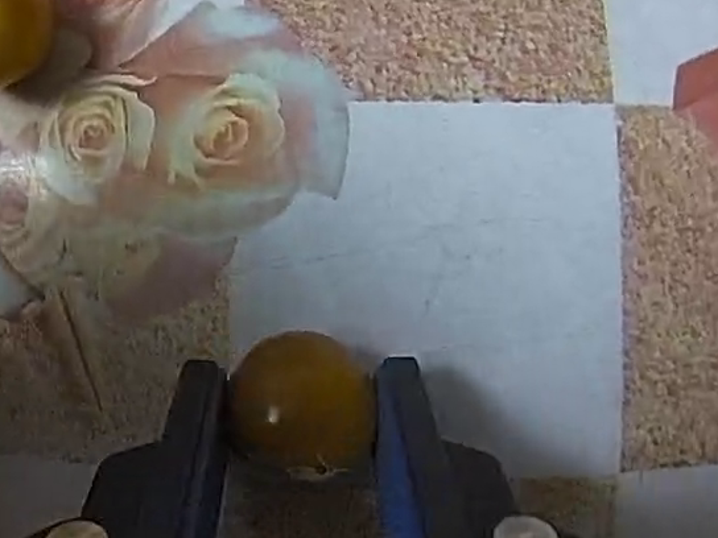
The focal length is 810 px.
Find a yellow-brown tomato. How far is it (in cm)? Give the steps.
Position in the image: (300, 398)
Opposite edges: (301, 331), (301, 474)
Apparent size = 474 − 331 = 143 px
Real size ≈ 2.1 cm
Distance from the camera = focal length × real size ÷ apparent size = 810 × 2.1 ÷ 143 = 11.9 cm
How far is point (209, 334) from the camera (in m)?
0.133
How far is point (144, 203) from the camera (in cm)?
13.9
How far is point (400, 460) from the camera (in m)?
0.093
